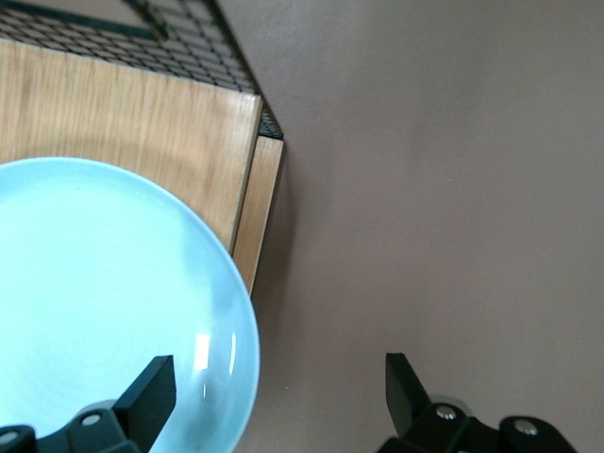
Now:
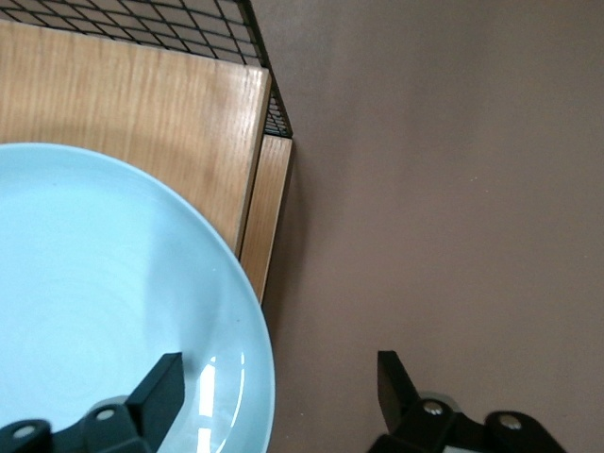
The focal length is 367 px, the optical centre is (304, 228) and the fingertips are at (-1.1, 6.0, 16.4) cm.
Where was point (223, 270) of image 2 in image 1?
[219, 264]
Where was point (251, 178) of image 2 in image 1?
[244, 186]
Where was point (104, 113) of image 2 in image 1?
[119, 129]
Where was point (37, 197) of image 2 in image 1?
[63, 200]
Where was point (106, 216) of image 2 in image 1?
[121, 217]
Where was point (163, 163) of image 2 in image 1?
[170, 173]
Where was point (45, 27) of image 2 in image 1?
[70, 53]
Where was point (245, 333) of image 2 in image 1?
[236, 317]
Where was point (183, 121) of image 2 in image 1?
[187, 138]
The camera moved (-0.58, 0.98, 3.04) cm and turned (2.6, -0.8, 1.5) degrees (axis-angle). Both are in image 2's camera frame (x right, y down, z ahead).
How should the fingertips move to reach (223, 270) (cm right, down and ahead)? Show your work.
Match in image 1: (219, 264)
Lens distortion: small
With the camera's turn undone = (219, 264) rotated by (-2.6, 0.8, -1.5) degrees = (225, 283)
Disparity in y = 283 - 270 = 13 px
Pixels from centre = 283 - 228 = 55 px
Depth = (focal length × move down - pixels from centre × move ahead) / disparity = (367 × 0.98 - 55 × 3.04) / 13 = (359.66 - 167.2) / 13 = 192.46 / 13 = 14.8 cm
Right of the camera = (x - centre x) × depth / focal length = (223 - 304) × 14.8 / 367 = -3.3 cm
Down from the camera = (y - centre y) × depth / focal length = (270 - 228) × 14.8 / 367 = 1.7 cm
From the fingertips = (right, down, depth) - fingertips = (-3.3, 1.7, 14.8) - (-1.1, 6.0, 16.4) = (-2.2, -4.3, -1.6) cm
Is that point where the fingertips would close? no
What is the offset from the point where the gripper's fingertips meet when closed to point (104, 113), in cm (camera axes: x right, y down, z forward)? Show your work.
Match in image 1: (119, 129)
Lens distortion: small
With the camera's turn undone = (119, 129) rotated by (-2.6, 0.8, -1.5) degrees = (125, 152)
Disparity in y = 152 - 113 = 39 px
Pixels from centre = 152 - 228 = -76 px
Depth = (focal length × move down - pixels from centre × move ahead) / disparity = (367 × 0.98 - (-76) × 3.04) / 39 = (359.66 - (-231.04)) / 39 = 590.7 / 39 = 15.1 cm
Right of the camera = (x - centre x) × depth / focal length = (104 - 304) × 15.1 / 367 = -8.2 cm
Down from the camera = (y - centre y) × depth / focal length = (113 - 228) × 15.1 / 367 = -4.7 cm
From the fingertips = (right, down, depth) - fingertips = (-8.2, -4.7, 15.1) - (-1.1, 6.0, 16.4) = (-7.1, -10.7, -1.3) cm
Is that point where the fingertips would close? no
